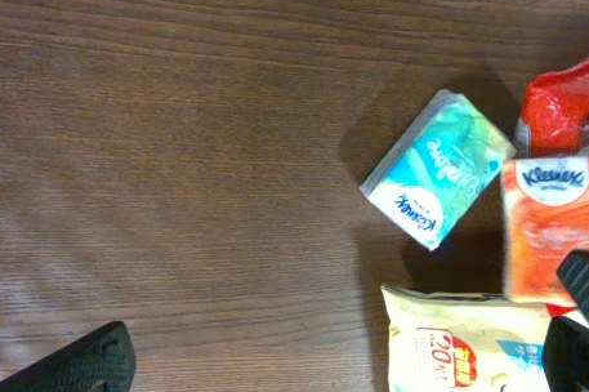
Prompt: Moving rightward in the image from the orange Kleenex pack @ <560, 195>, is the gripper heading toward or away from the teal tissue pack @ <424, 185>?
Response: Away from

Prompt: From the viewpoint of someone facing the lens, which side is the teal tissue pack @ <424, 185> on when compared to the orange Kleenex pack @ <560, 195>, right or left?
Response: Right

